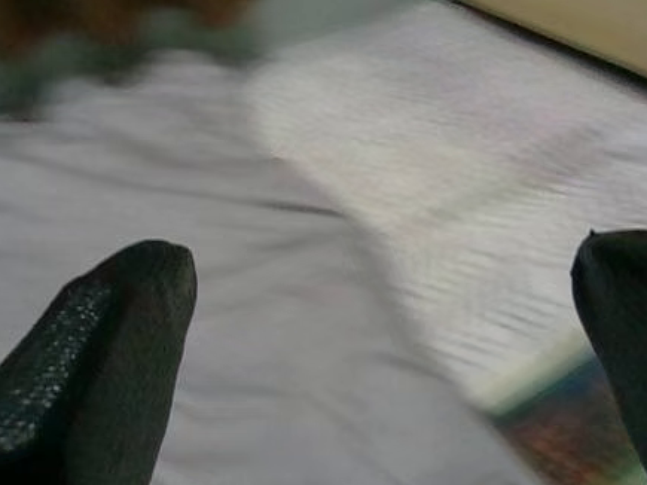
The z-distance from the camera to the spot at pixel (229, 84) is 828 mm.
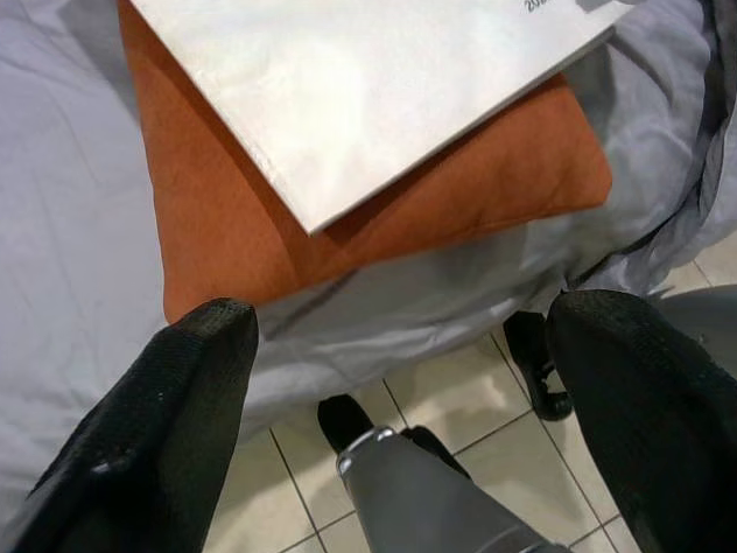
The z-distance from the camera to the spot at pixel (526, 79) is 210 mm.
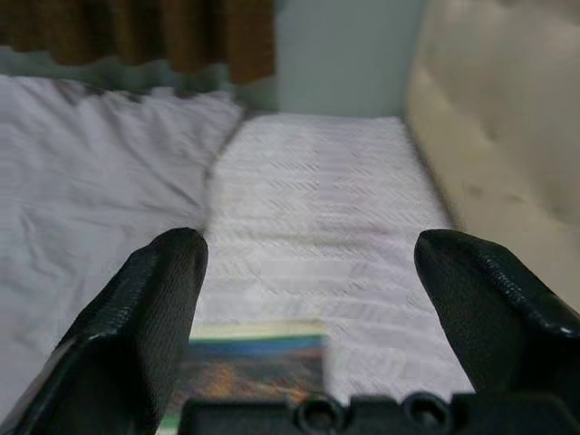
The z-distance from the camera to the spot at pixel (494, 105) is 465 mm.
